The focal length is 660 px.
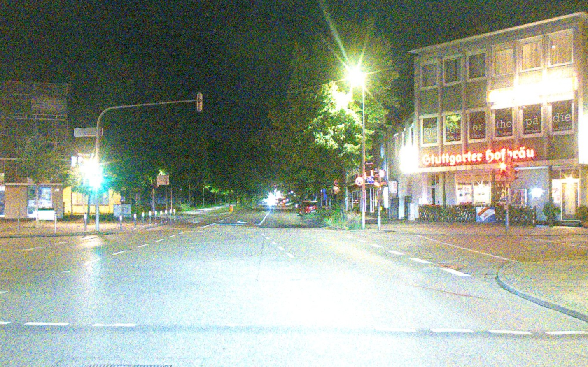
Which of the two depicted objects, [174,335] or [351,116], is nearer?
[174,335]

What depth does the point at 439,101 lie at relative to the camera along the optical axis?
39770 mm

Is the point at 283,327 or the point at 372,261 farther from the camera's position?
the point at 372,261

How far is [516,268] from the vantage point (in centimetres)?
1453

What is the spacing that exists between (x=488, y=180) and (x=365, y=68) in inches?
445

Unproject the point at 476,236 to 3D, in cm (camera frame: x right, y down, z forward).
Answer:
(777, 217, 2867)

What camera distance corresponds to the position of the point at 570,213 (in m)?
37.9

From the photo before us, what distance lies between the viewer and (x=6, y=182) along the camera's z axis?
5080 centimetres

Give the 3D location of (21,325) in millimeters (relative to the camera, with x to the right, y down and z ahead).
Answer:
(-3287, 1631, 7868)

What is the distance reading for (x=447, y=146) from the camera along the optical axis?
39.5 meters

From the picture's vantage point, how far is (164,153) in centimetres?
6085

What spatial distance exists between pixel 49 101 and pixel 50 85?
1.19 meters

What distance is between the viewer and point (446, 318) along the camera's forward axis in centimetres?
887

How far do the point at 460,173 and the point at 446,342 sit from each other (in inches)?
1385

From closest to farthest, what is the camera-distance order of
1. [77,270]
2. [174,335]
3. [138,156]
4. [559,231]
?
[174,335]
[77,270]
[559,231]
[138,156]

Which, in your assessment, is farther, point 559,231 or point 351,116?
point 351,116

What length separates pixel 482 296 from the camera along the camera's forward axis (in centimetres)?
1107

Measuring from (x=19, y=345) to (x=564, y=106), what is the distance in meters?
36.8

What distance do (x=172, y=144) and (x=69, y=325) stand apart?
53174 millimetres

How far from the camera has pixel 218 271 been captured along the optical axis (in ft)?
46.2

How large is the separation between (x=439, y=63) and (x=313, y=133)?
27.6 ft

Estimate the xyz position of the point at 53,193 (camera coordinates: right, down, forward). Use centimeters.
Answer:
(-1921, 80, 5245)

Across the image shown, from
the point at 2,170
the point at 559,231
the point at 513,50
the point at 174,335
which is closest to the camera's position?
the point at 174,335
